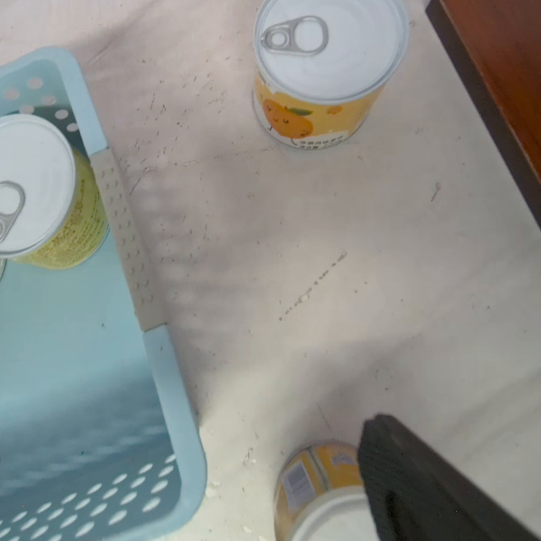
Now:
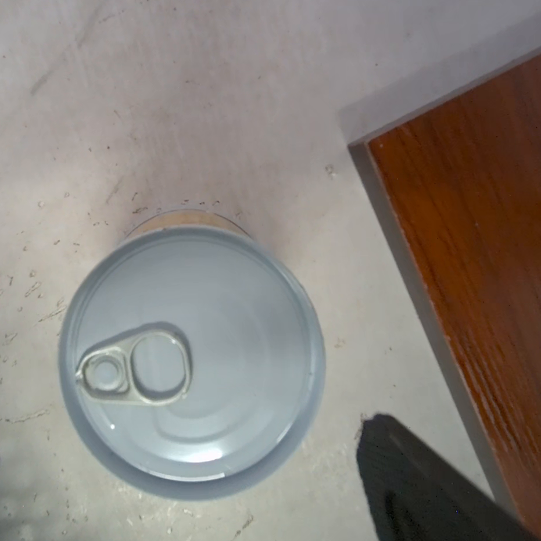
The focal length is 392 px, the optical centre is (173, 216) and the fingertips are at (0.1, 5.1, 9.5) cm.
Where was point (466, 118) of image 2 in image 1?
out of view
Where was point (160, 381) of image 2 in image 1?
[308, 45]
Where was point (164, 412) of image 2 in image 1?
[308, 60]
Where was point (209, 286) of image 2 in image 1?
out of view
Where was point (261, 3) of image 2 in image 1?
out of view
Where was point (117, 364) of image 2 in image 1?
[284, 34]
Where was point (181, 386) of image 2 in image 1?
[320, 48]
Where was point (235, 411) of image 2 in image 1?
[351, 63]
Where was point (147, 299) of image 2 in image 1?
[304, 4]
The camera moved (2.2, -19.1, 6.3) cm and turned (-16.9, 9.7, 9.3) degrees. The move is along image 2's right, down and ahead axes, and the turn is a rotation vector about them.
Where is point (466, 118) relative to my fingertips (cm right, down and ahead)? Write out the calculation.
In image 1: out of view, so can't triangulate
Estimated depth ~ 14.7 cm
Right of the camera ~ 11.0 cm
Down from the camera ~ -3.4 cm
Offset = (right, down, depth) - fingertips = (11.0, -3.4, 14.7) - (0.1, 5.1, 9.5) = (10.9, -8.5, 5.2) cm
Between the fingers? no
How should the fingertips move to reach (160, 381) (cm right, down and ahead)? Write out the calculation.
In image 1: (308, 45)
Lens distortion: small
Corrected for the turn = (308, 45) rotated by (16.9, -9.7, -9.3) degrees = (213, -126)
Parallax in y = -126 - 381 = -507 px
Pixels from centre = -126 - 216 = -342 px
Depth = (focal length * move down - pixels from centre * move ahead) / parallax = (392 * (-19.1) - (-342) * 6.3) / (-507) = (-7487.2 - (-2154.6)) / (-507) = -5332.6 / (-507) = 10.5 cm
Right of the camera ~ -0.3 cm
Down from the camera ~ 4.1 cm
Offset = (right, down, depth) - fingertips = (-0.3, 4.1, 10.5) - (0.1, 5.1, 9.5) = (-0.4, -1.0, 1.0) cm
Between the fingers? maybe
